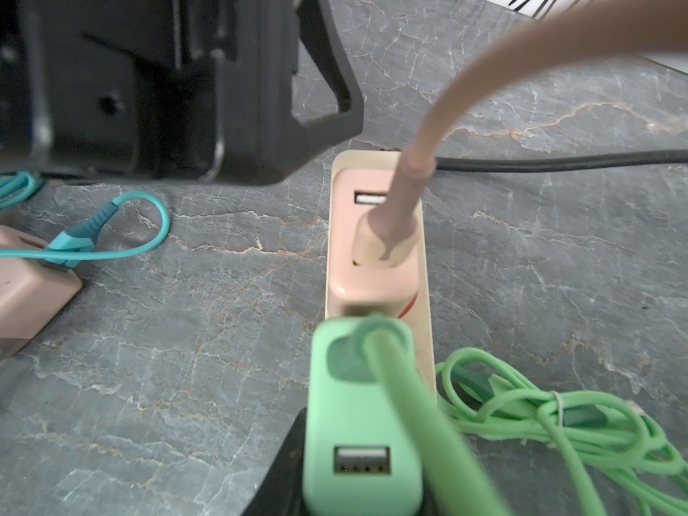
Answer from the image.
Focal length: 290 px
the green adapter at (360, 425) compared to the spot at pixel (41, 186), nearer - The green adapter at (360, 425).
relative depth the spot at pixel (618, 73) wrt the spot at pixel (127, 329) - 0.046 meters.
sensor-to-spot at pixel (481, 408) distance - 0.121 meters.
